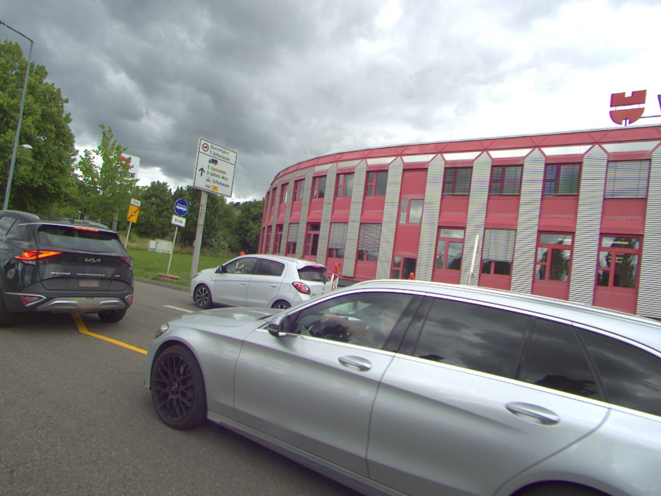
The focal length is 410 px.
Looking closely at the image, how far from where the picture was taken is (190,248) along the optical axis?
57457mm

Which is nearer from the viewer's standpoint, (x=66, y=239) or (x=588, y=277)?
(x=66, y=239)

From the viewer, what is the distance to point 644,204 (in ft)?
52.3

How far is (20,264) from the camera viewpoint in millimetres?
5250

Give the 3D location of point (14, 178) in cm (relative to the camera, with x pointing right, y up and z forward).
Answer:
(-1807, 385, 2255)

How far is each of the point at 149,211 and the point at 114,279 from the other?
193 feet

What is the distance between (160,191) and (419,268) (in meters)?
56.5

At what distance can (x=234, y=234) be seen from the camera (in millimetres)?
65607

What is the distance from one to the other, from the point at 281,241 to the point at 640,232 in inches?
747

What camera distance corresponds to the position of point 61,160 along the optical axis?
89.5ft

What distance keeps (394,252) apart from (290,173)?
1107 centimetres

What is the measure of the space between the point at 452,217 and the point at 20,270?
17646mm

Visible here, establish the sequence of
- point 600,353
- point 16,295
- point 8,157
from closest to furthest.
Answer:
1. point 600,353
2. point 16,295
3. point 8,157

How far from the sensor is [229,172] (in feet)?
51.1

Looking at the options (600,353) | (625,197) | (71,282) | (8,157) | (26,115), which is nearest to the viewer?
(600,353)

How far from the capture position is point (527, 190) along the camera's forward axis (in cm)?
1807

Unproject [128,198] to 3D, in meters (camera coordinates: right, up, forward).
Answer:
(-9.85, 2.33, 19.45)

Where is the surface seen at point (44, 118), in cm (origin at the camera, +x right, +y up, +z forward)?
(-1908, 829, 2654)

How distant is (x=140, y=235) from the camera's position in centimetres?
5874

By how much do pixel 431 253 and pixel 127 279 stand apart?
625 inches

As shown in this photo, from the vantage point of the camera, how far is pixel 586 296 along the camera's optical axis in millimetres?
16358

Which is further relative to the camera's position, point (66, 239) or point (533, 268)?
point (533, 268)
